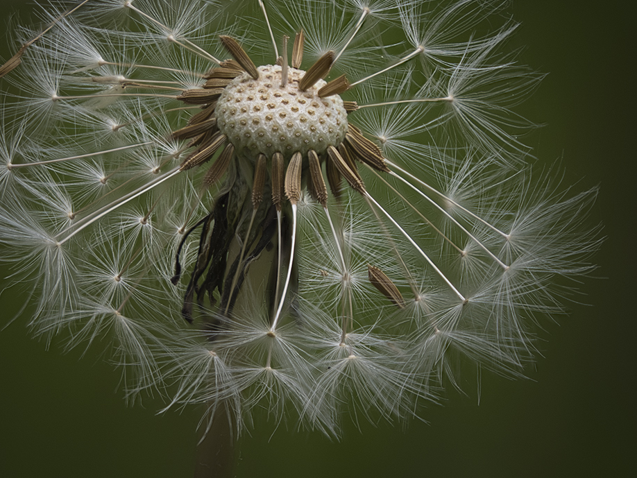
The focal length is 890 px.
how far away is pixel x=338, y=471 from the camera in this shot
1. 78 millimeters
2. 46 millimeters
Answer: 1. 78 millimeters
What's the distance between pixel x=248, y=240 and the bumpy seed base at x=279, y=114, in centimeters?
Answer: 0.8 centimeters
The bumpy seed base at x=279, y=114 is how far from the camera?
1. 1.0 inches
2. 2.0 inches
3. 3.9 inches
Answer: 2. 2.0 inches
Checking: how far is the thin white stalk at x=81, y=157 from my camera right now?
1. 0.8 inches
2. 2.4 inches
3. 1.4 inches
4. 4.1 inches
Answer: 2. 2.4 inches
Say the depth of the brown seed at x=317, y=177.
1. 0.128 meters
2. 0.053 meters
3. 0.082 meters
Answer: 2. 0.053 meters
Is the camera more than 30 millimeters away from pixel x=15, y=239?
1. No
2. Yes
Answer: 2. Yes
